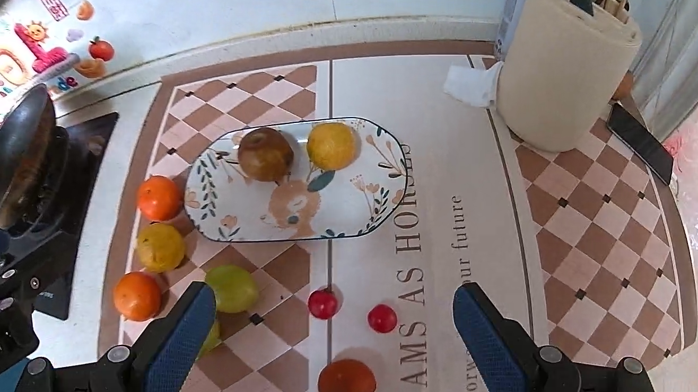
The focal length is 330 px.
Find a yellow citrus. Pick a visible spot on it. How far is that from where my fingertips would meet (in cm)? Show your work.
Where the fingertips would meet: pixel (336, 285), depth: about 12.9 cm
Yellow citrus: pixel (331, 145), depth: about 35.8 cm
Forward = object depth - fingertip depth = 35.8 - 12.9 = 22.9 cm
Right of the fingertips: about -0.3 cm
Down from the fingertips: about -9.2 cm
Straight-line distance = sqrt(forward^2 + right^2 + down^2) = sqrt(22.9^2 + (-0.3)^2 + (-9.2)^2) = 24.7 cm
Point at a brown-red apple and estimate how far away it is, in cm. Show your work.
Location: (265, 153)
Edges: (237, 150), (294, 158)
Size in pixels = sqrt((294 - 237)^2 + (158 - 150)^2) = 58 px
True size: about 6.6 cm
Depth = focal length * true size / size in pixels = 330 * 6.6 / 58 = 37.6 cm
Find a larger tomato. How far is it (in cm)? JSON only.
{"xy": [347, 383], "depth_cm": 26.1}
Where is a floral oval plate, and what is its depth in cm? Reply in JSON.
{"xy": [367, 202], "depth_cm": 37.3}
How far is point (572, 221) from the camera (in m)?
0.330
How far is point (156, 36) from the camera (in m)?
0.462
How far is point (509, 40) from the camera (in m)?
0.395
